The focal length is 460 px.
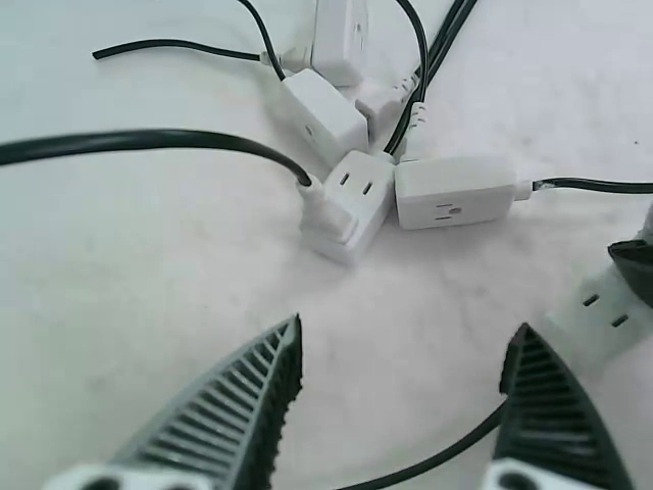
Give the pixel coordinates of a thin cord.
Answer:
(429, 466)

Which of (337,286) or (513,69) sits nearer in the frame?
(337,286)

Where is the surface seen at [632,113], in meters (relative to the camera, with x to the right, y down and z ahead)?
(0.144, -0.062, 0.217)

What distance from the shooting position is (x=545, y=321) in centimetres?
18.4

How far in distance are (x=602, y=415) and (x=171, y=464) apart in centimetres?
15.8

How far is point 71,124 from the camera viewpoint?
290 millimetres

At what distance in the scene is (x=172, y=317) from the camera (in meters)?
0.219

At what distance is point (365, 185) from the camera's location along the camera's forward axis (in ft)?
0.678

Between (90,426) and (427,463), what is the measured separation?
14.5 centimetres

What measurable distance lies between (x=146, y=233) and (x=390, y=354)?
14.1cm

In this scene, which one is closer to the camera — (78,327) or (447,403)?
(447,403)

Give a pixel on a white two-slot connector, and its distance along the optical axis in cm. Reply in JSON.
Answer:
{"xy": [603, 306], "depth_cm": 16.4}

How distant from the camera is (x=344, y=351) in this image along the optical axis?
0.197 metres

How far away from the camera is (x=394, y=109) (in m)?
0.234

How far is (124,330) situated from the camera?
221 millimetres

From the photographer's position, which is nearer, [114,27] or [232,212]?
[232,212]

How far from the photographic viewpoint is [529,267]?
0.196 m

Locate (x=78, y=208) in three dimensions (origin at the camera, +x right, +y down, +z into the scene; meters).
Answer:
(-0.140, -0.020, 0.259)

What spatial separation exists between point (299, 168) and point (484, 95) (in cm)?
13.5
